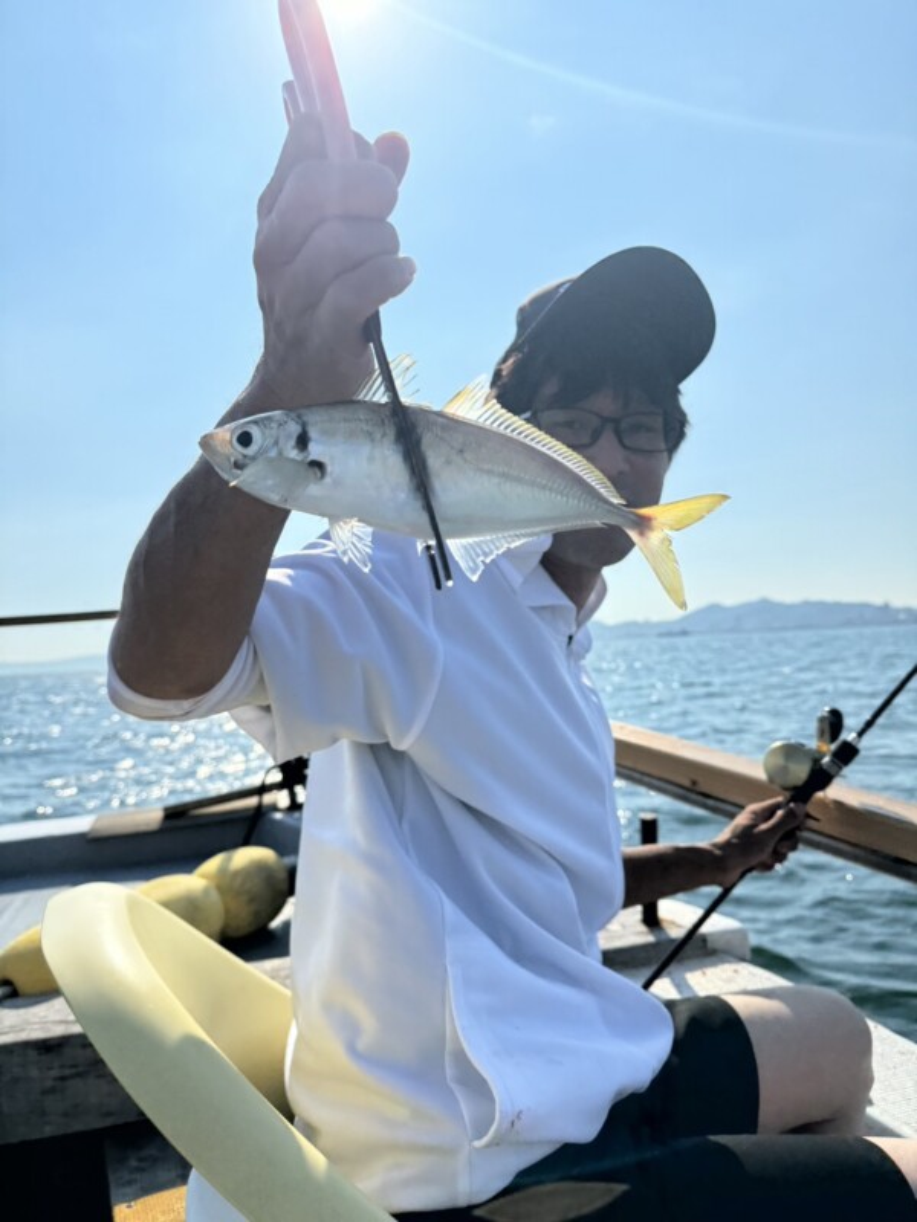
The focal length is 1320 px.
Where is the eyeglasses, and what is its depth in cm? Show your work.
Location: (619, 425)
Opposite edges: (526, 417), (674, 436)
Apparent size = sqrt((674 - 526)**2 + (436 - 417)**2) = 149 px
True size ~ 13.0 cm
Distance from the camera = focal length * true size / apparent size = 1320 * 13.0 / 149 = 115.2 cm
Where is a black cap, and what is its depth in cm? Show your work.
Location: (624, 312)
Opposite edges: (517, 316), (712, 309)
Apparent size = sqrt((712 - 517)**2 + (316 - 309)**2) = 195 px
True size ~ 17.6 cm
Distance from the camera = focal length * true size / apparent size = 1320 * 17.6 / 195 = 119.1 cm
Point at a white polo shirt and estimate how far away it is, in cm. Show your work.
Location: (440, 869)
Opposite edges: (390, 539), (491, 1195)
Apparent size = sqrt((491 - 390)**2 + (1195 - 539)**2) = 664 px
True size ~ 47.3 cm
Distance from the camera = focal length * true size / apparent size = 1320 * 47.3 / 664 = 94.0 cm
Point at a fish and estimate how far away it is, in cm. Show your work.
Location: (460, 468)
Opposite edges: (204, 436), (726, 500)
Apparent size = sqrt((726 - 204)**2 + (500 - 436)**2) = 526 px
True size ~ 26.7 cm
Distance from the camera = focal length * true size / apparent size = 1320 * 26.7 / 526 = 67.0 cm
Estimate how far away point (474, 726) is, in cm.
96.4
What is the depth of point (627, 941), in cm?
159.2
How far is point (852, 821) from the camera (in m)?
1.535
